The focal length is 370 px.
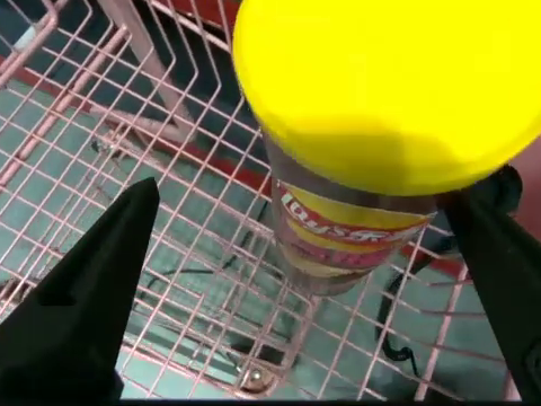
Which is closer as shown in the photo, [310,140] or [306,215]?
[310,140]

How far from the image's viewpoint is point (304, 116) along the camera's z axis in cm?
7.2

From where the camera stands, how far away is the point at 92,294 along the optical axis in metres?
0.083

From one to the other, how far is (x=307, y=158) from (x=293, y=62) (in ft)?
0.063

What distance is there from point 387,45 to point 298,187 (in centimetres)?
4.0

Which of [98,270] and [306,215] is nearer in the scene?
[98,270]

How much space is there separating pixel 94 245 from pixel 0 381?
38mm

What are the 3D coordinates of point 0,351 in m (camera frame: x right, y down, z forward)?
(-0.049, 0.027, 0.067)

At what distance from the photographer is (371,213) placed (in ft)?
0.301

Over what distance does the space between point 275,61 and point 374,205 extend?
40 millimetres

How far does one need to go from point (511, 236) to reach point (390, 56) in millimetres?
53

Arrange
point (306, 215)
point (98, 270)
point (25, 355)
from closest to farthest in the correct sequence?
point (25, 355) < point (98, 270) < point (306, 215)

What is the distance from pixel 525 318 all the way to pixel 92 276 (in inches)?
3.82

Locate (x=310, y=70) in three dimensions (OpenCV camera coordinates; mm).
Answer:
(8, -26, 73)

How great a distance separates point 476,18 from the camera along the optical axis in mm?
73

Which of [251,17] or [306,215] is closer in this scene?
[251,17]

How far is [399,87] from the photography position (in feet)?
0.230

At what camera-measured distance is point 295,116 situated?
73 millimetres

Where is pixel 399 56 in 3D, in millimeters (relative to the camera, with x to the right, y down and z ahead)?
(25, -28, 71)

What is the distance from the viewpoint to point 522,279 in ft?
0.255

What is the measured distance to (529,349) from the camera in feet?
0.247

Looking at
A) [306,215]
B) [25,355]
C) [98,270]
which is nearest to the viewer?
[25,355]

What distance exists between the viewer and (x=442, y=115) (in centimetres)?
7.0
